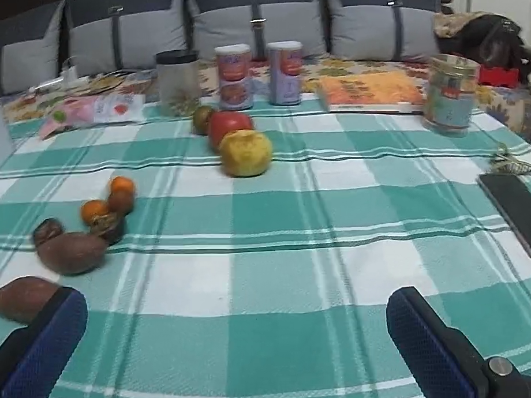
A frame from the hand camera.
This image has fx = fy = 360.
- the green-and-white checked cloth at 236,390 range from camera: 0.208 m
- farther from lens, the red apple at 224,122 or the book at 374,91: the book
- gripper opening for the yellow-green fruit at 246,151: 0.064 m
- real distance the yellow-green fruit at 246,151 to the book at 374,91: 0.369 m
